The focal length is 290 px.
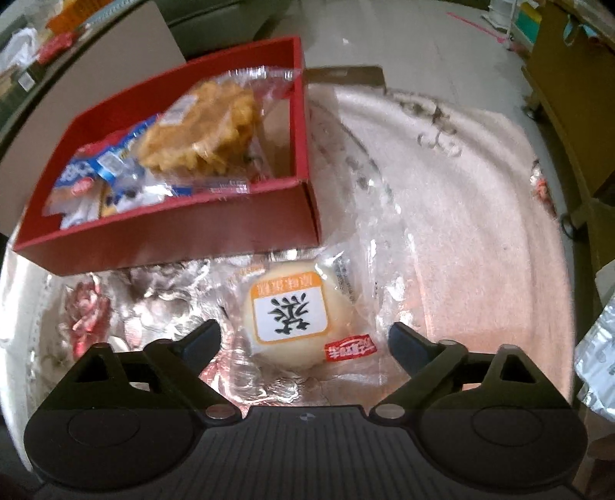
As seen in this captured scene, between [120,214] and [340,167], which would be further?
[340,167]

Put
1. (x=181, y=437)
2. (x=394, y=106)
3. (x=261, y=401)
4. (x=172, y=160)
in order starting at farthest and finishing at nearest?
1. (x=394, y=106)
2. (x=261, y=401)
3. (x=172, y=160)
4. (x=181, y=437)

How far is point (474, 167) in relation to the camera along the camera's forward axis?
194 millimetres

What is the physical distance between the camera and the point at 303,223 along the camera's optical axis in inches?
6.28

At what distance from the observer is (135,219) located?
0.464ft

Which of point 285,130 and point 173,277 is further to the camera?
point 285,130

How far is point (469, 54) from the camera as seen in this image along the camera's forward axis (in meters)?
0.671

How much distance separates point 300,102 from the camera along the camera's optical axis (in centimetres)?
15.3

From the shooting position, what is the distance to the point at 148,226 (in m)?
0.149

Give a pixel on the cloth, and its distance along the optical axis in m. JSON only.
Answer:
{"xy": [462, 231], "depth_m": 0.177}

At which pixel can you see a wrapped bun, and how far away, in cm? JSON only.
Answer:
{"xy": [286, 318], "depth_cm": 13.0}

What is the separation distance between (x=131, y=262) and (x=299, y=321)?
150 mm

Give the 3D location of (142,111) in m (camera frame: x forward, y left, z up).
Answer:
(0.248, 0.183, 0.165)

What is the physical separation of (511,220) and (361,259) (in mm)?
121

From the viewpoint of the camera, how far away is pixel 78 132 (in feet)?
0.773

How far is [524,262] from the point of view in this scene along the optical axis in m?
0.160

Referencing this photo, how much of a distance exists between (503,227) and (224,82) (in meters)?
0.218

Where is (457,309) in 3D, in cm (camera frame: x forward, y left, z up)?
(15.9, -9.3, -3.1)

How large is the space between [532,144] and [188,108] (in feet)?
2.455
